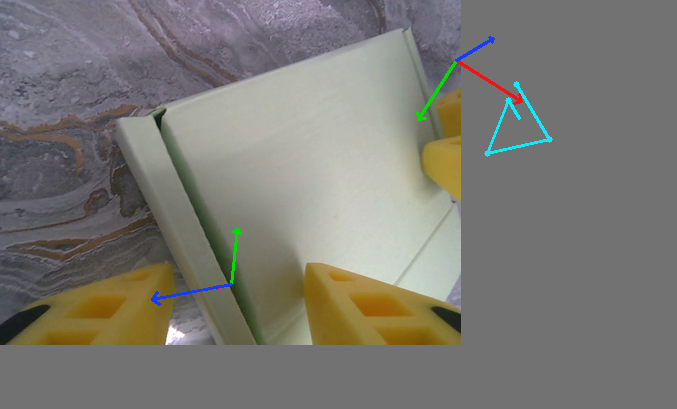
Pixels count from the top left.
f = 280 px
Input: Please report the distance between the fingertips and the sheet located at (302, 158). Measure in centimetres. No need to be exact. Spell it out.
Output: Five centimetres
